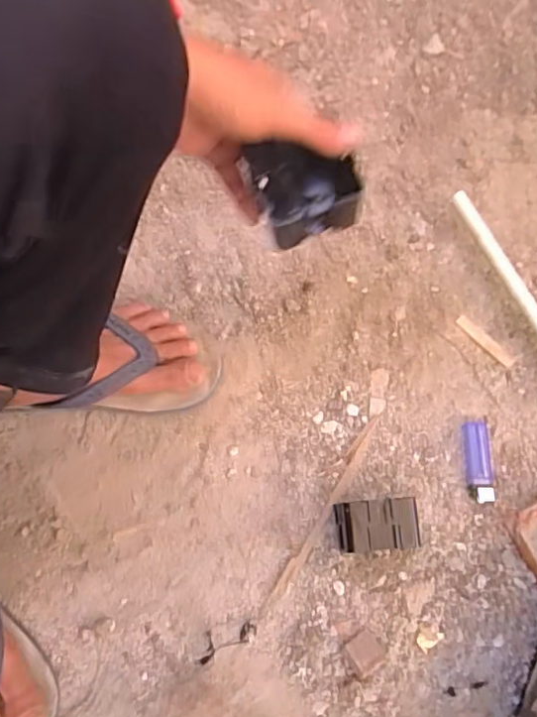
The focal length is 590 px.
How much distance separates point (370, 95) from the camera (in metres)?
0.737

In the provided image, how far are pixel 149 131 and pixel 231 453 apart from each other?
14.72 inches

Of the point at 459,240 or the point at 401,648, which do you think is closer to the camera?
the point at 401,648

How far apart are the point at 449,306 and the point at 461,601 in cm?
30.5

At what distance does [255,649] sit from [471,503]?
25.3 centimetres

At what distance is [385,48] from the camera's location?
75.4 centimetres

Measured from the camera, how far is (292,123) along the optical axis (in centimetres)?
39.4

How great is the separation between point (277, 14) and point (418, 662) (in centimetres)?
76.1

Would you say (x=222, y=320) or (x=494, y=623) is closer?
(x=494, y=623)

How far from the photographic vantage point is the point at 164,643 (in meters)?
0.529

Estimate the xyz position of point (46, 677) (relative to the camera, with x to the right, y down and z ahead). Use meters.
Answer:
(-0.211, 0.303, 0.530)

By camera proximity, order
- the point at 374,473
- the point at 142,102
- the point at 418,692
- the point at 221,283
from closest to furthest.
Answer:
the point at 142,102 < the point at 418,692 < the point at 374,473 < the point at 221,283

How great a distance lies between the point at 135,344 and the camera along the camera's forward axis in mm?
578

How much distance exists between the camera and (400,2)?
2.541 feet

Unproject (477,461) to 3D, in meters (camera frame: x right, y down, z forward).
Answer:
(0.211, 0.106, 0.584)

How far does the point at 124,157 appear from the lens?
257 millimetres

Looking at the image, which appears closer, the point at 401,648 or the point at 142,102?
the point at 142,102

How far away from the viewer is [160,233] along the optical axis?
684mm

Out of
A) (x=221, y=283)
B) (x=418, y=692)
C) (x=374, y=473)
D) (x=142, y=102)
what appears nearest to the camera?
(x=142, y=102)

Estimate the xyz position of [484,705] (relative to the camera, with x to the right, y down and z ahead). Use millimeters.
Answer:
(193, 311, 494)

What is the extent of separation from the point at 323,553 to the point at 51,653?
28.1 centimetres

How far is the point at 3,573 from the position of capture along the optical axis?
1.865 ft

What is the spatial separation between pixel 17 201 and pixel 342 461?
0.424 meters
